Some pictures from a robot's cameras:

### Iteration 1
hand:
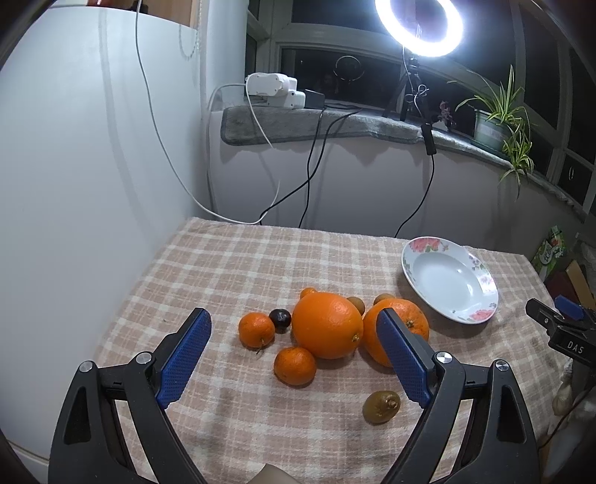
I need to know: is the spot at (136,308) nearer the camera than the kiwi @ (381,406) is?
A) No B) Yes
A
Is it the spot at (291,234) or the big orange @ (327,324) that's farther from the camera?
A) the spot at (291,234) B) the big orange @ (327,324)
A
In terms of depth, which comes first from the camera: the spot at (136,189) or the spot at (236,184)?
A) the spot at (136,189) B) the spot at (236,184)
A
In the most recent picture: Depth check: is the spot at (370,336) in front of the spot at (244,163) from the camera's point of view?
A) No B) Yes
B
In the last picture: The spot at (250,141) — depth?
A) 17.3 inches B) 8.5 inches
A

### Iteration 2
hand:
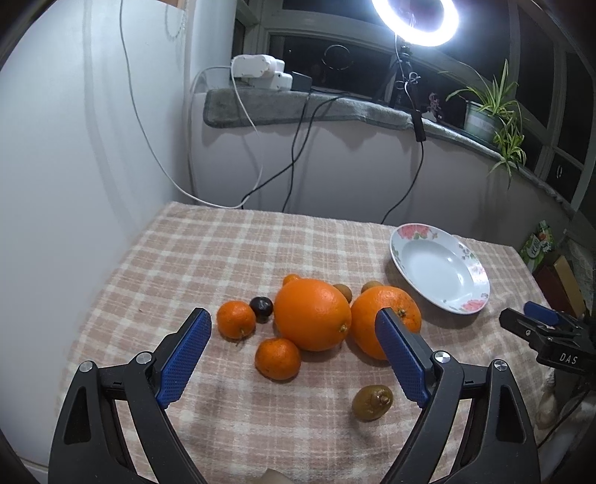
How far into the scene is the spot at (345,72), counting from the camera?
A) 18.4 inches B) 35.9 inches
B

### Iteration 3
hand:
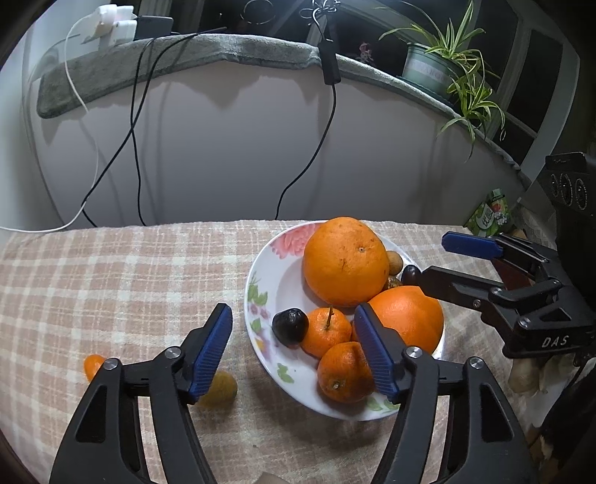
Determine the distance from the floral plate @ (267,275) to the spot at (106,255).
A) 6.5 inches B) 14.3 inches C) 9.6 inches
A
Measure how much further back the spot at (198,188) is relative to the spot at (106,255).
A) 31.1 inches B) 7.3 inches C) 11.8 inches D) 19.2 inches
B
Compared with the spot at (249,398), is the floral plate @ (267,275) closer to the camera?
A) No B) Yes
A
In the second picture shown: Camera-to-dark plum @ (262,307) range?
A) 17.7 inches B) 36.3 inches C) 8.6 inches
C

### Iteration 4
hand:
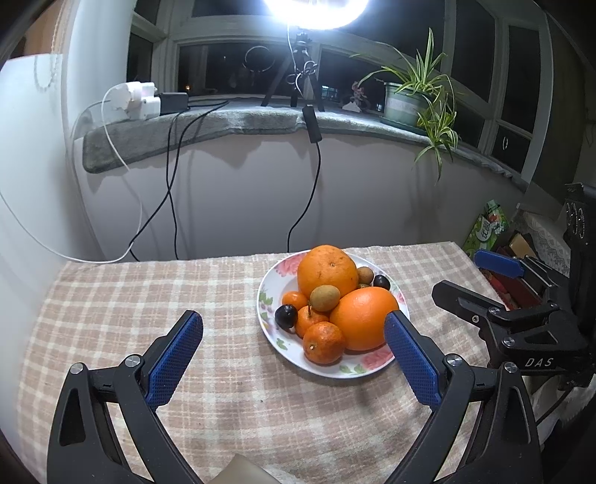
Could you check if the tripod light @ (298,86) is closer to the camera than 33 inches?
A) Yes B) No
A
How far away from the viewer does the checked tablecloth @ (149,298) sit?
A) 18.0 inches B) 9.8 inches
B
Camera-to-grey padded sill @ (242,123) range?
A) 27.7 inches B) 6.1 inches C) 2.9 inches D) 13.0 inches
D
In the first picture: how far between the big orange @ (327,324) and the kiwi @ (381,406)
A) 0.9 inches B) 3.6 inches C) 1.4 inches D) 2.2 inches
B
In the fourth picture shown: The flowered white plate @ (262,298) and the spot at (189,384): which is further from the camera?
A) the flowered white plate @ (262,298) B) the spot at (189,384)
A
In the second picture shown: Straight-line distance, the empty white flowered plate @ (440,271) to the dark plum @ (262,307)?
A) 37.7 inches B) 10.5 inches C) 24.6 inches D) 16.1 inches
B
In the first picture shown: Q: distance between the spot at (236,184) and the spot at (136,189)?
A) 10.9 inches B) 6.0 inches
A
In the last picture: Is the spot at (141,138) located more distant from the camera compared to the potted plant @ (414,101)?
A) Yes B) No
B
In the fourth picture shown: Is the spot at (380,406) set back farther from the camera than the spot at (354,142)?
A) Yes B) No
B
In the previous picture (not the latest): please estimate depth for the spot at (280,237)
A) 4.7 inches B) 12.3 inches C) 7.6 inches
C
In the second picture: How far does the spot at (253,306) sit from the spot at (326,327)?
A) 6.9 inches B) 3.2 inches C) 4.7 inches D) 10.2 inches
B
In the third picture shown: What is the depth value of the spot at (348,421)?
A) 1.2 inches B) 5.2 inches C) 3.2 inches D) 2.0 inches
B
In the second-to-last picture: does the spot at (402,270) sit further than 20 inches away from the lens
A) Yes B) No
B
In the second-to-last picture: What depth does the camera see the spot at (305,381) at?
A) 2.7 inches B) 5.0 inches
B
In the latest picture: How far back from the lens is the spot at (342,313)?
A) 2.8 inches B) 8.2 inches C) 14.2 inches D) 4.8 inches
B
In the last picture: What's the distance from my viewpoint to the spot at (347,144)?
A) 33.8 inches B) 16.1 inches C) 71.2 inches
B
